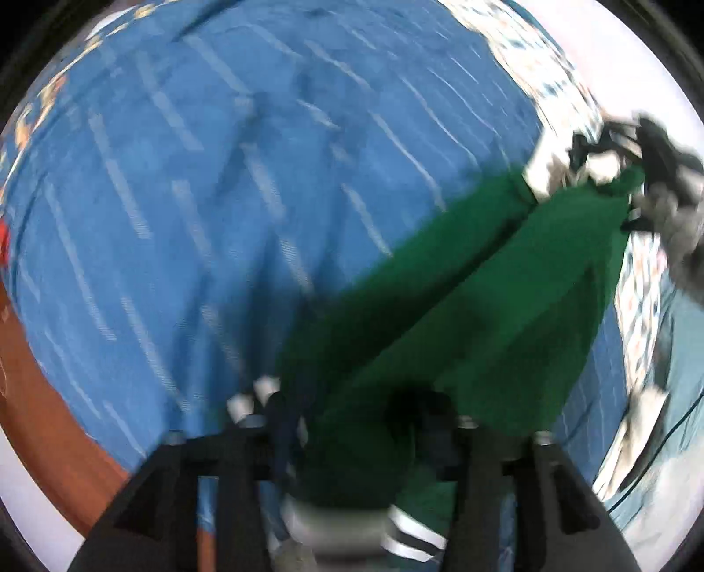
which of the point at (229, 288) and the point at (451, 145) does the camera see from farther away The point at (451, 145), by depth.
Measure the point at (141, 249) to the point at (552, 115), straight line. That's roughly 23.0 inches.
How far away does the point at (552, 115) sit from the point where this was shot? That's 11.4 inches.
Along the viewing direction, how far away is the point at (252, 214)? Roughly 6.0 inches from the viewpoint.
